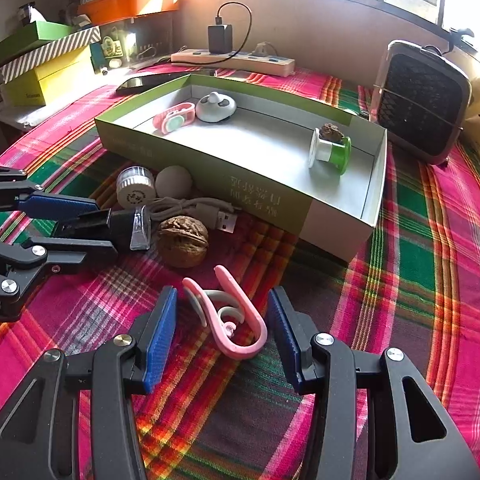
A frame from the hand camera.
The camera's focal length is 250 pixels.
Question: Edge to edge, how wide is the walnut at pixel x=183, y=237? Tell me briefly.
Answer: Something like 1.1 inches.

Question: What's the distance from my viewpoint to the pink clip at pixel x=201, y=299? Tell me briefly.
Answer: 4.3 inches from the camera.

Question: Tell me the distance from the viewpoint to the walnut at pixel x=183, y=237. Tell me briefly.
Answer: About 5.0 inches.

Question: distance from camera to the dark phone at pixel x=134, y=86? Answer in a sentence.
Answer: I'd estimate 12.5 inches.

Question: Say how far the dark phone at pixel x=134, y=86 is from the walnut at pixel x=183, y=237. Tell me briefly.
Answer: Straight line: 12.6 inches.

